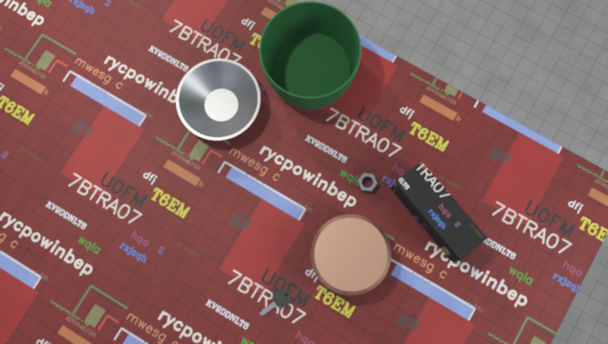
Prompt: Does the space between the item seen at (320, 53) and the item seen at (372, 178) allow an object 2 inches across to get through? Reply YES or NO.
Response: YES.

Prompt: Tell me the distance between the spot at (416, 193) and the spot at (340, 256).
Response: 4 inches.

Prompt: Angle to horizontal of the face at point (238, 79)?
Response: 44°.

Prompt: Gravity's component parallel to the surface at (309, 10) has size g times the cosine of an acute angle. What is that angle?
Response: 3°.

